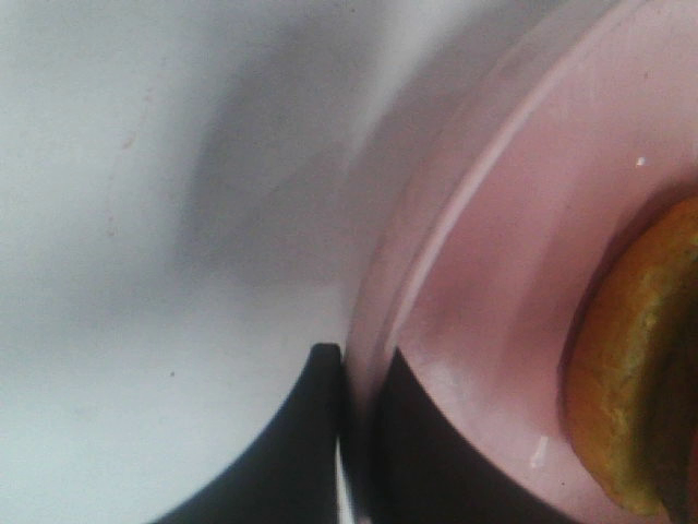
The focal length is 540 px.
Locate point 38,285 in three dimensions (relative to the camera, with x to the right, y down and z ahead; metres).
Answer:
(-0.070, 0.010, 0.124)

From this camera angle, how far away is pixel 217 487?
6.7 centimetres

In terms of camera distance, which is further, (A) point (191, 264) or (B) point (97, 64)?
(A) point (191, 264)

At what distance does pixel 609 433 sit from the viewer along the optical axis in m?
0.135

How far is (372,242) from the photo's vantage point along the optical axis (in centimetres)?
16.2

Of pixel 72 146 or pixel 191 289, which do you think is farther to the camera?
pixel 191 289

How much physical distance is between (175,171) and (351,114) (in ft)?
0.159

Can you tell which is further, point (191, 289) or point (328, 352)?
point (191, 289)

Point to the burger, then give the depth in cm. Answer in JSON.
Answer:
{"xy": [638, 382], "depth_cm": 13.3}

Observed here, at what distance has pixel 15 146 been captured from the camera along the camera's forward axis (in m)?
0.115

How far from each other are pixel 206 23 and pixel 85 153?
4.0cm

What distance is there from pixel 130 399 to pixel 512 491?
0.108 meters

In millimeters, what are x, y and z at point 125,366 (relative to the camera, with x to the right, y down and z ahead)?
(-57, 32, 139)

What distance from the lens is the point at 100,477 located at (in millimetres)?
145

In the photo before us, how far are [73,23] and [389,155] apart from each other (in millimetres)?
83

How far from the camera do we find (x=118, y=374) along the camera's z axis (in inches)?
5.47

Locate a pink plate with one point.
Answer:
(491, 273)

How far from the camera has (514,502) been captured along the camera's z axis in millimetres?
64

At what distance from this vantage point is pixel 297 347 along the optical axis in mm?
161
